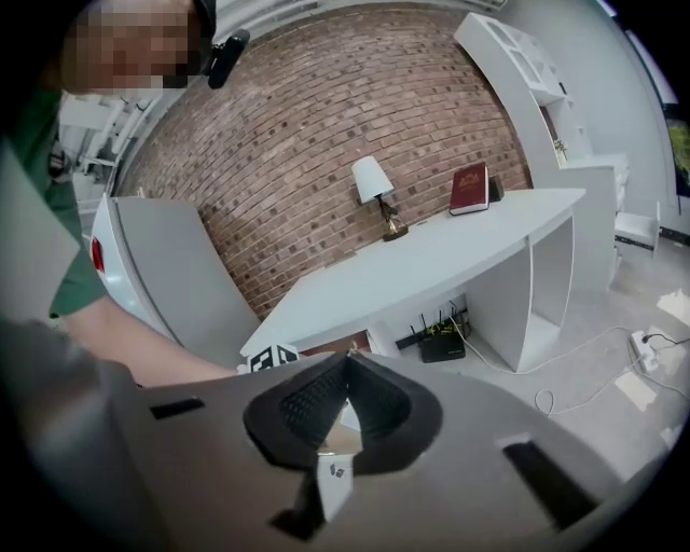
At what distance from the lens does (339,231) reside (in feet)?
2.803

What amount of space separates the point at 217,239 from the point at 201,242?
153mm

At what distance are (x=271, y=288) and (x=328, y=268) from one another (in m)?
0.426

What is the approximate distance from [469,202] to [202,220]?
144.3cm

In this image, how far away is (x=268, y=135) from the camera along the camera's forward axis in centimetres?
69.0

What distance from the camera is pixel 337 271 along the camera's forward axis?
683 millimetres

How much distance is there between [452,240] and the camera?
40.4 centimetres

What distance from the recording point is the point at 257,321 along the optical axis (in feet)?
2.985

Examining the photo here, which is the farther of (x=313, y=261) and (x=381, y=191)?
(x=313, y=261)

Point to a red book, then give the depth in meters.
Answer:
(470, 190), 0.507 meters

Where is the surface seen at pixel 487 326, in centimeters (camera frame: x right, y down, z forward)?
(73.7, 29.7, 67.8)

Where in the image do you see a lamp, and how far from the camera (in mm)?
(375, 182), 623 mm

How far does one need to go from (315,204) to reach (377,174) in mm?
358

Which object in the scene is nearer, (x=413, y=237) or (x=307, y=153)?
(x=413, y=237)

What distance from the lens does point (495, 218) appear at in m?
0.384

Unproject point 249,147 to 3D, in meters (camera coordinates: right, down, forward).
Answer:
(-0.557, -0.694, 0.705)

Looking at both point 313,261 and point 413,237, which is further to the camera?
point 313,261

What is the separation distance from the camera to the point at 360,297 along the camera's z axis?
379 millimetres

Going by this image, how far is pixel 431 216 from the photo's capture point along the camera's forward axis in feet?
2.698
